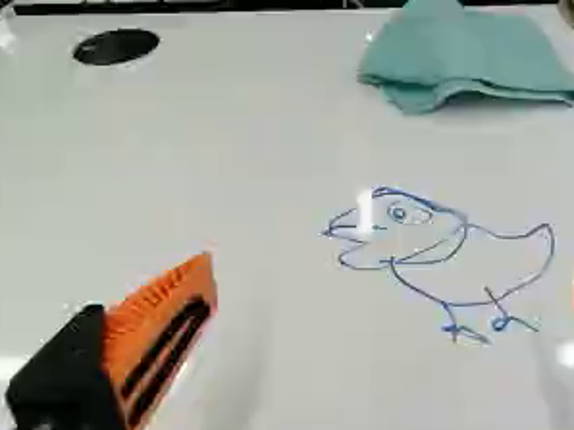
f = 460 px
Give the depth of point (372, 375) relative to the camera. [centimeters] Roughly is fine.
24 centimetres
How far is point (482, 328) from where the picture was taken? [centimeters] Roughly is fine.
25 centimetres
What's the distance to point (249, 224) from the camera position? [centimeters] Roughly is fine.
34 centimetres
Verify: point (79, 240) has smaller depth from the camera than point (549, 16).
Yep
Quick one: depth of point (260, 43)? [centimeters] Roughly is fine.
54 centimetres
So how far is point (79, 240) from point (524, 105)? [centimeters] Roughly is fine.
38 centimetres
